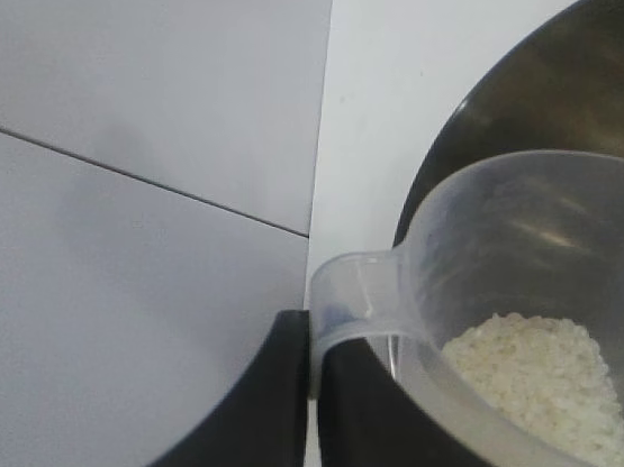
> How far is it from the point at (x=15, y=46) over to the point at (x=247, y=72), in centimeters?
17.4 centimeters
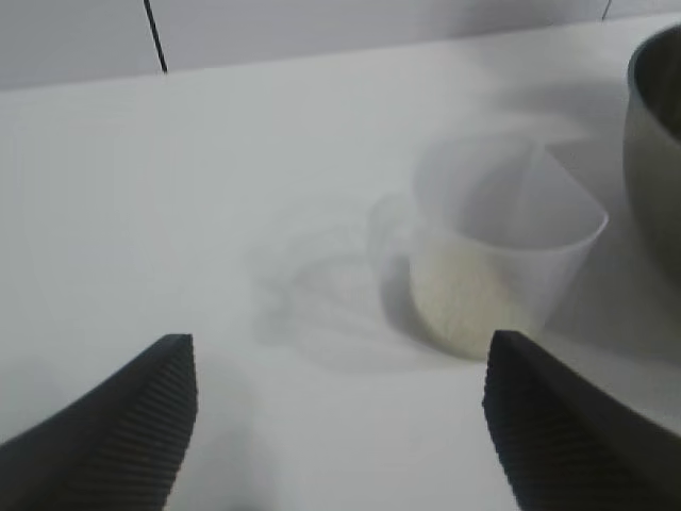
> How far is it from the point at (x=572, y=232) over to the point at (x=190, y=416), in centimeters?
24.5 centimeters
